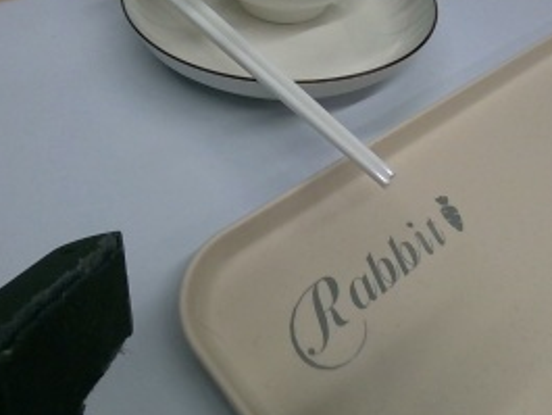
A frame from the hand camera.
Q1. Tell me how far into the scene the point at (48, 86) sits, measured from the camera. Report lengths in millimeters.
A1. About 257mm

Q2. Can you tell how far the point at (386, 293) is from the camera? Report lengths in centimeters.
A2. About 18.3cm

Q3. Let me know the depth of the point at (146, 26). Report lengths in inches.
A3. About 10.2in

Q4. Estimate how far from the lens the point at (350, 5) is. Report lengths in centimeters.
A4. About 29.2cm

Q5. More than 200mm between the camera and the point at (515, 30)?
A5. Yep

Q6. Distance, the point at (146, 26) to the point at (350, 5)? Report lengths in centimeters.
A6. About 12.8cm

